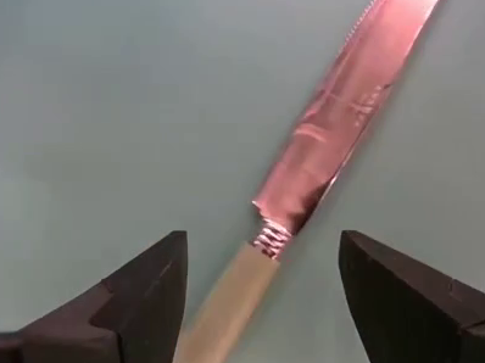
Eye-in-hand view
Question: For the fingertips to meet the yellow-handled knife located at (336, 126), what sideways, vertical and forward/back shift is required?
Answer: Right by 21 millimetres; up by 30 millimetres; forward by 24 millimetres.

